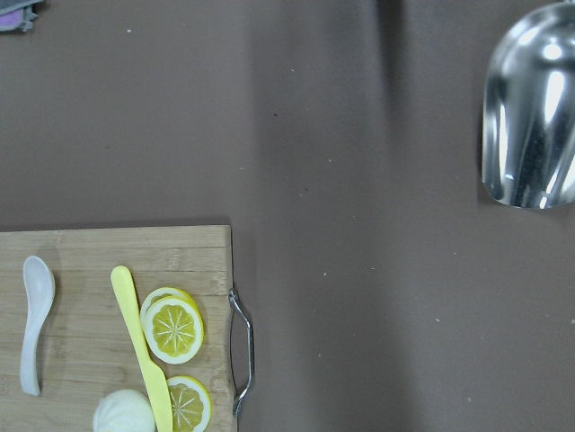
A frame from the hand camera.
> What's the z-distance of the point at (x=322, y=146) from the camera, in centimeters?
It's 38.2 cm away.
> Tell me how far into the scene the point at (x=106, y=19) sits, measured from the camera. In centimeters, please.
Roughly 43.5 cm from the viewpoint.
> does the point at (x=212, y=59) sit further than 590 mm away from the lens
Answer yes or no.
no
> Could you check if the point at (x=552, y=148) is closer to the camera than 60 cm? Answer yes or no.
yes
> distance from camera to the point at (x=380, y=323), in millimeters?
I'd estimate 369 mm.
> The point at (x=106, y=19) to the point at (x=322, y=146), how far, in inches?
Roughly 10.6 in in a straight line.
